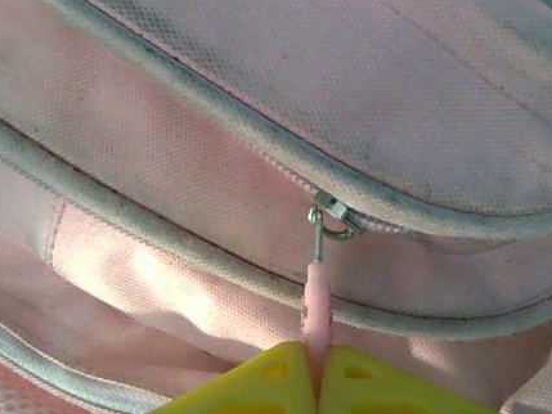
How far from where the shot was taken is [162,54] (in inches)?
4.17

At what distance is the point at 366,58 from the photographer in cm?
11.0

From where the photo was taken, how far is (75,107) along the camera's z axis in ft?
0.388

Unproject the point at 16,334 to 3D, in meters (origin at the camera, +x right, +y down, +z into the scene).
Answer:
(-0.076, 0.037, 0.153)

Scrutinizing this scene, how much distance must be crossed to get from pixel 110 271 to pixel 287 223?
0.160 ft

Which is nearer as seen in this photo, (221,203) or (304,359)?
(304,359)

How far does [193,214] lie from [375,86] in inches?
1.99

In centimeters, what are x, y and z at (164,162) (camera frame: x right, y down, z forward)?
(-2.6, -1.0, 11.7)

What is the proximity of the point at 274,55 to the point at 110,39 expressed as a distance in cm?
3.5

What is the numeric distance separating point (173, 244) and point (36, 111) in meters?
0.044

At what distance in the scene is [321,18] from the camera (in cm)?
10.9

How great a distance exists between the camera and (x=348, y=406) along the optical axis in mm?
69

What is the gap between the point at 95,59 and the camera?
117mm

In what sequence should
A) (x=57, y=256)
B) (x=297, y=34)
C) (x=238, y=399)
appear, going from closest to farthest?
(x=238, y=399), (x=297, y=34), (x=57, y=256)

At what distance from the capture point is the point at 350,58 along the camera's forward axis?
109 mm

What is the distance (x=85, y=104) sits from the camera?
4.65 inches

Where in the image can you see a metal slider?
(333, 211)

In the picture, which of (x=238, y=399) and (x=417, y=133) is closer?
(x=238, y=399)
